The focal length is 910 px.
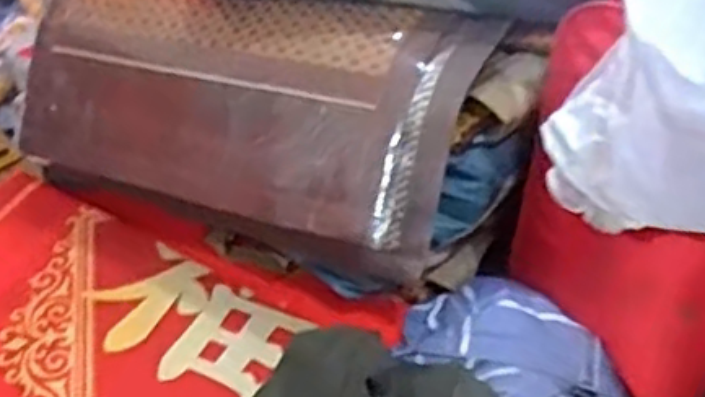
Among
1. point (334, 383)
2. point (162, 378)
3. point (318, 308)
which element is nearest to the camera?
point (334, 383)

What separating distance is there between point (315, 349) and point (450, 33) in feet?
1.036

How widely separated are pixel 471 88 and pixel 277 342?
311 millimetres

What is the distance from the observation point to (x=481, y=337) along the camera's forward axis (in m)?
0.876

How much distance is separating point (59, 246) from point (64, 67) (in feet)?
0.674

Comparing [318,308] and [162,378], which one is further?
[318,308]

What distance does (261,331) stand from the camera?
933 mm

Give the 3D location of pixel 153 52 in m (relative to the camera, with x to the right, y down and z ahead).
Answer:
(-0.206, -0.151, 0.934)

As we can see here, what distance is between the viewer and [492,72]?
0.885 metres

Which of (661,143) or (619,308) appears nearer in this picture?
(661,143)

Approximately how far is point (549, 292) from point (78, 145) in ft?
1.797

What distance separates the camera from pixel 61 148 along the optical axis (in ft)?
3.439

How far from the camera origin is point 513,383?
0.851m

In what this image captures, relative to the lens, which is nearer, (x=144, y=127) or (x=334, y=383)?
(x=334, y=383)

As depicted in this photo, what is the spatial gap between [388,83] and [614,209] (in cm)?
24.8

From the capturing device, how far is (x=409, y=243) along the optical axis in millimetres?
823

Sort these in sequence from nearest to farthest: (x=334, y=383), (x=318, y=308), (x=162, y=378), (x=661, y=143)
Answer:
1. (x=661, y=143)
2. (x=334, y=383)
3. (x=162, y=378)
4. (x=318, y=308)

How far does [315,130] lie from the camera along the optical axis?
84.0cm

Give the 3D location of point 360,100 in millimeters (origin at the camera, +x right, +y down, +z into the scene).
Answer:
(7, -89, 828)

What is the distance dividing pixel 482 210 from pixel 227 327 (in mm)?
289

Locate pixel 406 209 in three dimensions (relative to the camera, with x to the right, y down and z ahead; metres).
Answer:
(0.048, 0.009, 0.823)

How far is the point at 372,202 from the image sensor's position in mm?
805

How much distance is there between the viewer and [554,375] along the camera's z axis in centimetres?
84.3
